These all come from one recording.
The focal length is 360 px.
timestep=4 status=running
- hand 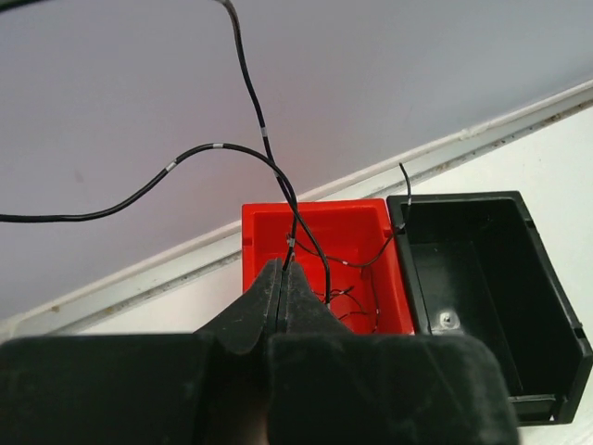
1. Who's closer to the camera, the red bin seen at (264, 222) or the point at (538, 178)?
The red bin seen at (264, 222)
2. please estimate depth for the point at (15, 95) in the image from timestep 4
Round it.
Approximately 19 centimetres
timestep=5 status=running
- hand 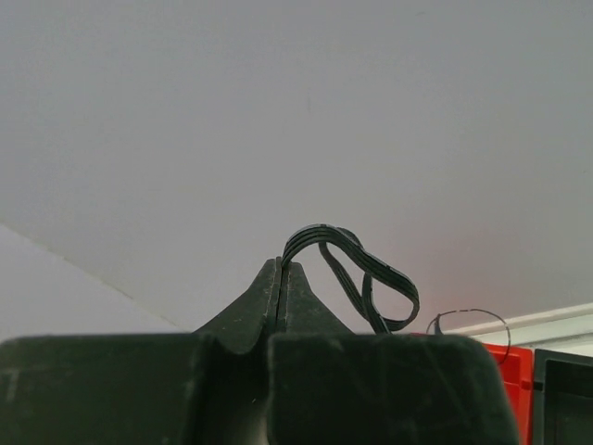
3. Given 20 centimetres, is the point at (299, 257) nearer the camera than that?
Nope
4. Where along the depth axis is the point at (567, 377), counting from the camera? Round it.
Approximately 33 centimetres
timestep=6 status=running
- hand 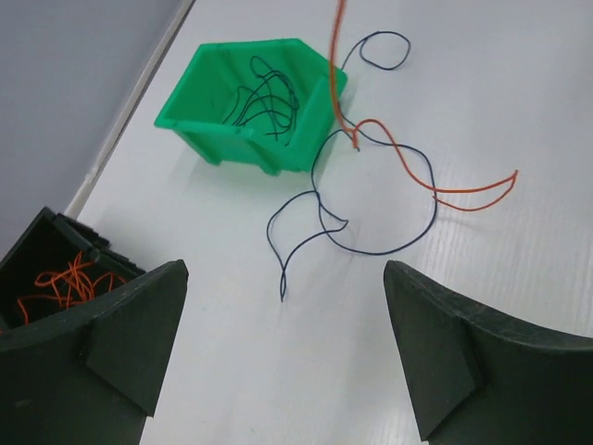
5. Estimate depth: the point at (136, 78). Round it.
Approximately 61 centimetres
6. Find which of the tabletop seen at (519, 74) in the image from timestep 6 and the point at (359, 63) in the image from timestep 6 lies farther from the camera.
The point at (359, 63) in the image from timestep 6
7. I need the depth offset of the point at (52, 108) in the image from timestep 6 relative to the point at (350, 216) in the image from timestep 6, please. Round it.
Approximately 16 centimetres
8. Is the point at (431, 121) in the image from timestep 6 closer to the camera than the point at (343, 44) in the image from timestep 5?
Nope
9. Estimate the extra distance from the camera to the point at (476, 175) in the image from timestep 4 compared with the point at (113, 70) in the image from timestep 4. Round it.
Approximately 22 centimetres
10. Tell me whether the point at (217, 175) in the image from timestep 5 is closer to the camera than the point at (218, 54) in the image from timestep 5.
Nope
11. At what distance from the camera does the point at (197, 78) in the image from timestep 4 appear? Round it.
Approximately 23 centimetres
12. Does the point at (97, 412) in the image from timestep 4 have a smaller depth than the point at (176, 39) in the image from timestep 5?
Yep
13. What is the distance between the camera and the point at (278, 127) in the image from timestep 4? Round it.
Approximately 30 centimetres
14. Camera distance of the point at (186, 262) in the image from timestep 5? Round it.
Approximately 42 centimetres
